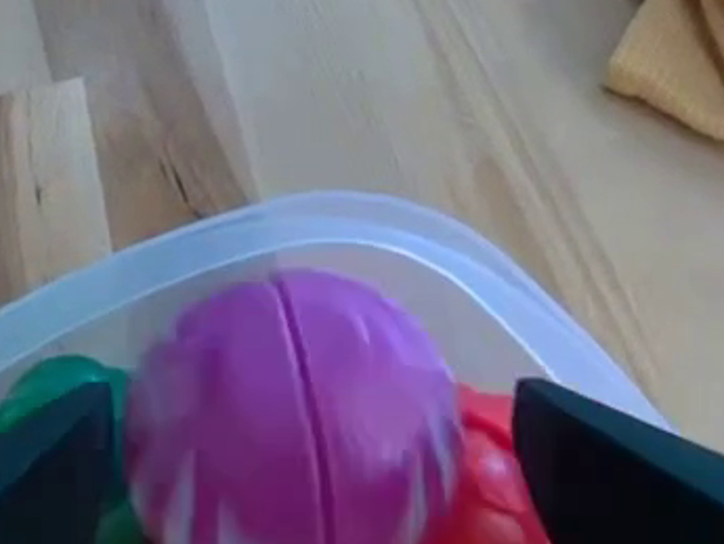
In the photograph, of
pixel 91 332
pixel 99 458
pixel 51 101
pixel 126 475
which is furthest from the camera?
pixel 51 101

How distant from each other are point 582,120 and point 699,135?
3.4cm

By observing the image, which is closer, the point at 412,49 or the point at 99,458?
the point at 99,458

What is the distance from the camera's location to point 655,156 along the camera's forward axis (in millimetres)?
217

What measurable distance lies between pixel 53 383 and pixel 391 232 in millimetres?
102

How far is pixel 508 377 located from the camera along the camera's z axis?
7.20 inches

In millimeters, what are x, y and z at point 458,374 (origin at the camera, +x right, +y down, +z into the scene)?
(24, 27, 182)

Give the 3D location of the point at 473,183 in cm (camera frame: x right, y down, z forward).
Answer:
(3.1, -2.5, 20.6)

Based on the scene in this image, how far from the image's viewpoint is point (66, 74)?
0.211 m

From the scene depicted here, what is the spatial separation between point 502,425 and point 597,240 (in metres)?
0.093

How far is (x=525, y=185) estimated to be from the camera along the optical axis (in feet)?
0.681

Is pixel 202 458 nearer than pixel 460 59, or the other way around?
pixel 202 458

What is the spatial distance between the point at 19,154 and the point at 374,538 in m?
0.160

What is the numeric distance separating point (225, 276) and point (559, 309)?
0.090 metres

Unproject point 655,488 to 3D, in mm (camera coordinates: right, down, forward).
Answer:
(31, 24, 79)

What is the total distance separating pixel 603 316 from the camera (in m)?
0.193

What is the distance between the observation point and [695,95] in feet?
0.715

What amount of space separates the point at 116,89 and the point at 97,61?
0.014 meters

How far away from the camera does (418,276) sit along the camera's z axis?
19.2 cm

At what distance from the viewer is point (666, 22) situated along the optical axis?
0.223 metres

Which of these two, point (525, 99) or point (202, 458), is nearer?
point (202, 458)

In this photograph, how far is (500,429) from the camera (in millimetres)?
126

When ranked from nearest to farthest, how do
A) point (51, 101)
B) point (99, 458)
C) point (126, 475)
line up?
point (99, 458) → point (126, 475) → point (51, 101)
